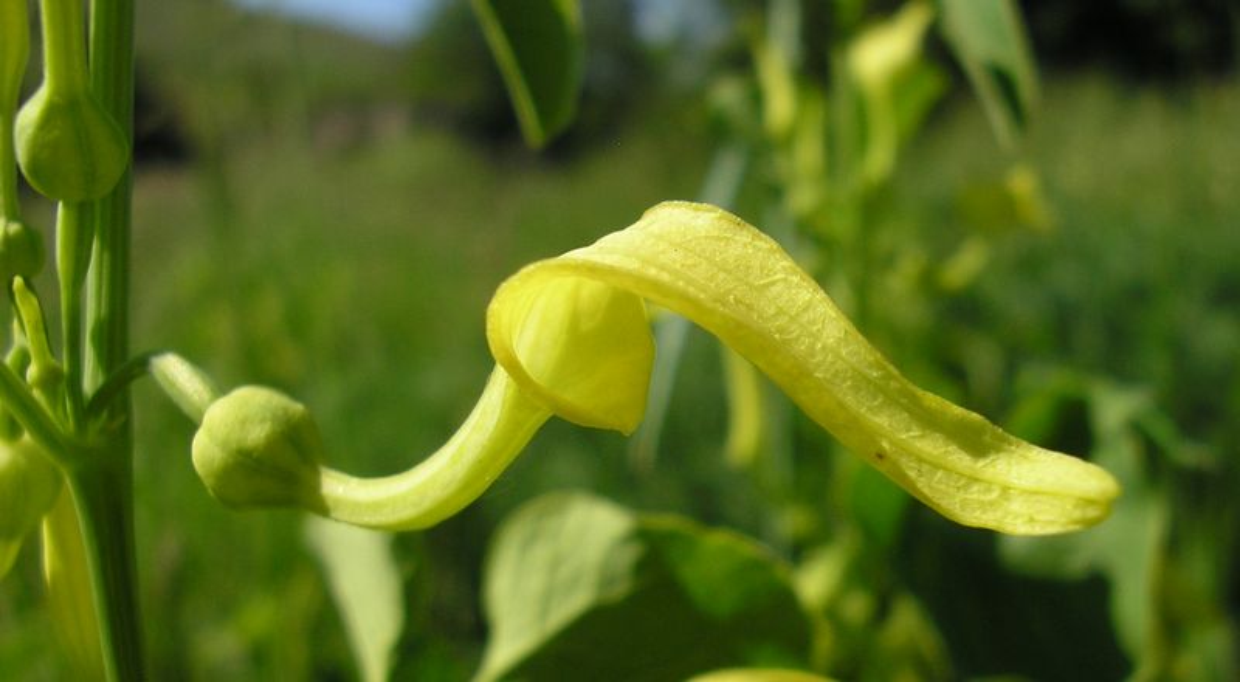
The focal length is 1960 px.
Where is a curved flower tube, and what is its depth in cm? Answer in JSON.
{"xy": [760, 320], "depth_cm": 8.2}
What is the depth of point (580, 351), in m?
0.091
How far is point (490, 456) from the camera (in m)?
0.094
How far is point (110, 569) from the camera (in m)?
0.100
